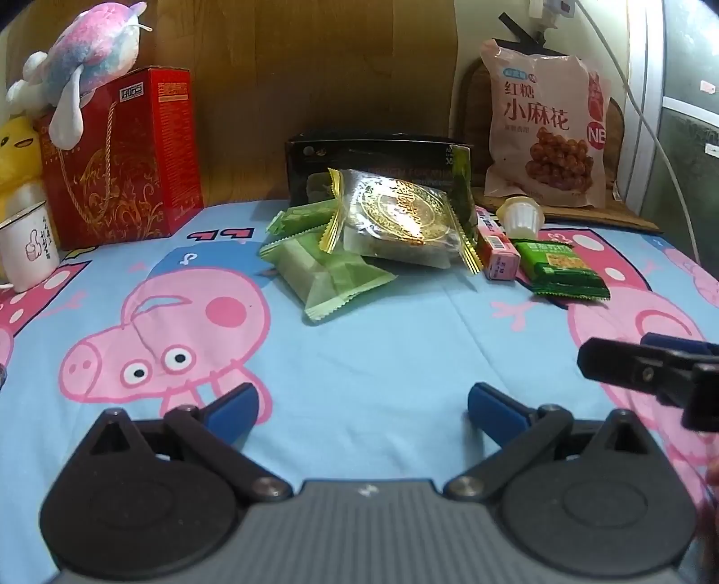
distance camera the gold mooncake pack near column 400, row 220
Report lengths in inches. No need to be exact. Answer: About 9 inches
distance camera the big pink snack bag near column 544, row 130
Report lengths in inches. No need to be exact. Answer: About 14 inches
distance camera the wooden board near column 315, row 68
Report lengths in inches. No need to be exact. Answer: About 14 inches
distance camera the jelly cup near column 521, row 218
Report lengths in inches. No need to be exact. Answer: About 11 inches
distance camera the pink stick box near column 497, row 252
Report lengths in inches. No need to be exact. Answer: About 9 inches
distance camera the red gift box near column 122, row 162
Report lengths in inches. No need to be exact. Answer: About 11 inches
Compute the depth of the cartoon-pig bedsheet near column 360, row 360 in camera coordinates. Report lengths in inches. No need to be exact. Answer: About 7 inches
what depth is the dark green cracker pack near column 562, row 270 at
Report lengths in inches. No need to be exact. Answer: About 9 inches
